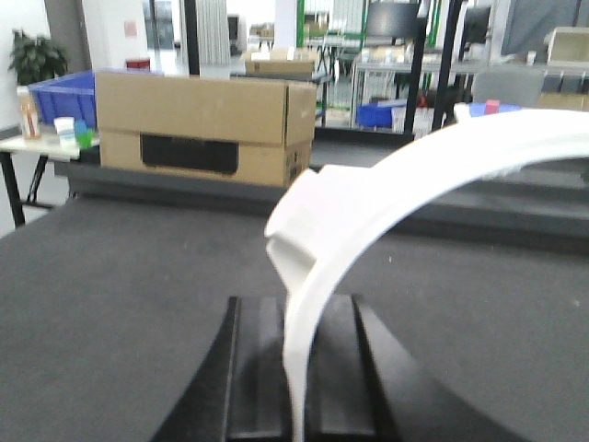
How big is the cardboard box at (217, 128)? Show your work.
Real size ~ 53.1 cm
Opposite edges: (98, 120), (313, 136)
Size in the image = sqrt((313 - 98)**2 + (136 - 120)**2) = 216 px
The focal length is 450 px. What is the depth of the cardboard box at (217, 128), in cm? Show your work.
Distance = focal length * real size / size in the image = 450 * 53.1 / 216 = 110.6 cm
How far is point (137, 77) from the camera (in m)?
1.019
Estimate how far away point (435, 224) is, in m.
0.963
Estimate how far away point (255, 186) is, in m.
1.027
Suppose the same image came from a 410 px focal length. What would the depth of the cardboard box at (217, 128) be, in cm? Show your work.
Distance = focal length * real size / size in the image = 410 * 53.1 / 216 = 100.8 cm
